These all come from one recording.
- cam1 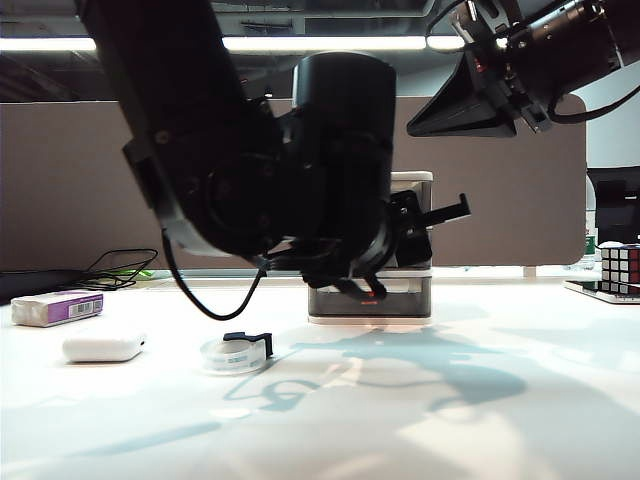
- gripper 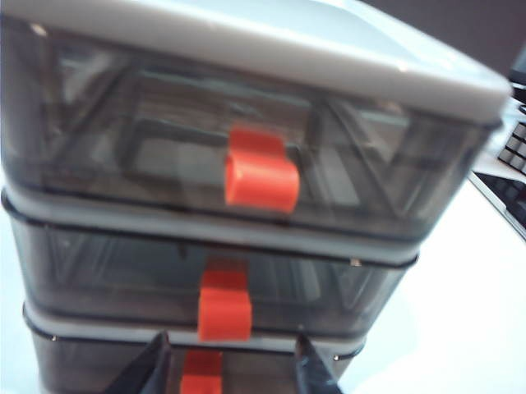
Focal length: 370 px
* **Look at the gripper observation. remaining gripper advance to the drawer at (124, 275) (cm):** 3.0
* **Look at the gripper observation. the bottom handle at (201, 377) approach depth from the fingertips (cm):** 3.0
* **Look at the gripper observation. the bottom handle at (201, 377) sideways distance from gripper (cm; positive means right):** -1.8
